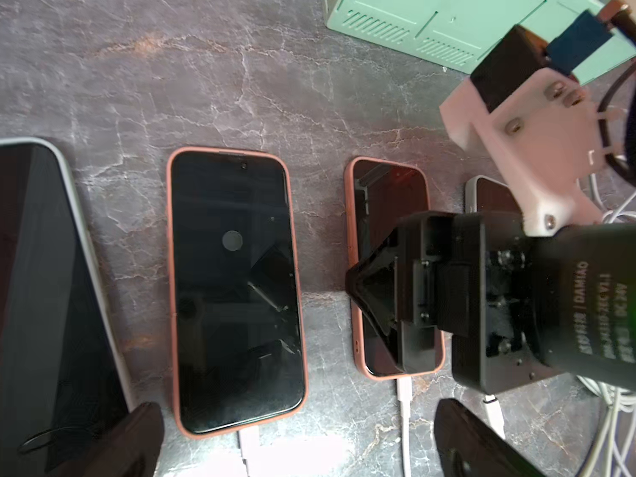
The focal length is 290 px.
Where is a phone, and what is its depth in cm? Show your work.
Position in the image: (238, 336)
Opposite edges: (170, 293), (298, 289)
Span in pixels = √((298 − 170)² + (293 − 289)²) = 128 px
True span ≈ 7.3 cm
Depth = focal length × true span / span in pixels = 290 × 7.3 / 128 = 16.5 cm
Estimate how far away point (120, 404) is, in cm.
13.7
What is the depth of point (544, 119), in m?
0.127
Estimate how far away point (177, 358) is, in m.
0.149
